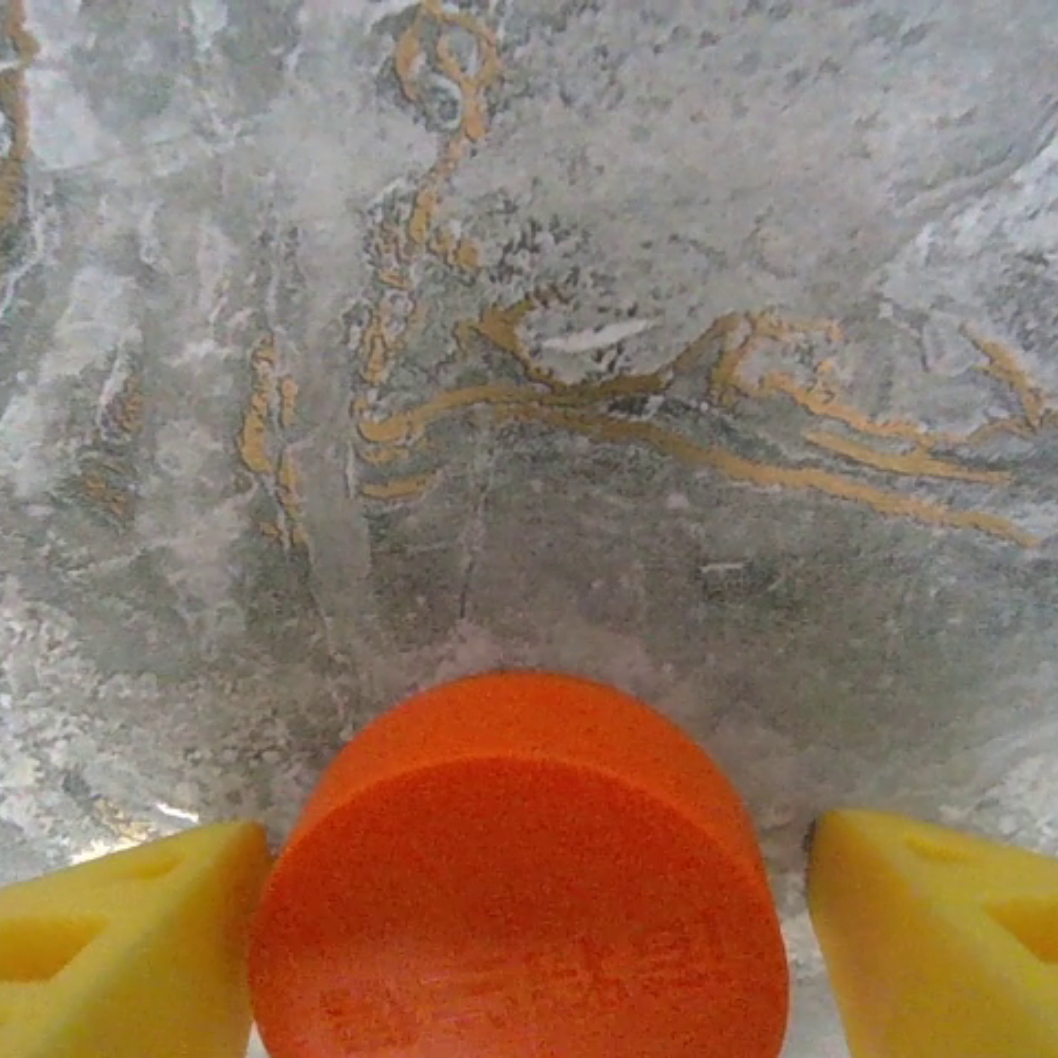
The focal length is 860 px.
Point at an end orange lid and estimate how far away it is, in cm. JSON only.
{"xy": [519, 871], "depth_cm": 7.4}
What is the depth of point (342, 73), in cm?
7.9
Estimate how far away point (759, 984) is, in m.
0.08
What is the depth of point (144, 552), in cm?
9.1
